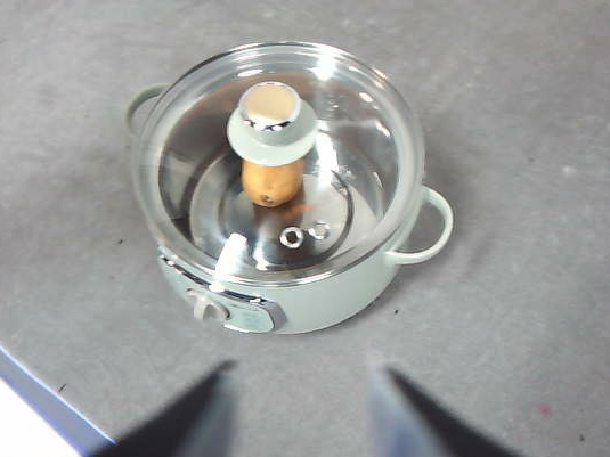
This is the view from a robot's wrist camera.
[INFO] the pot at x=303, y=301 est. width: 235 millimeters.
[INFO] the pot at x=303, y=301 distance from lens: 408 millimeters.
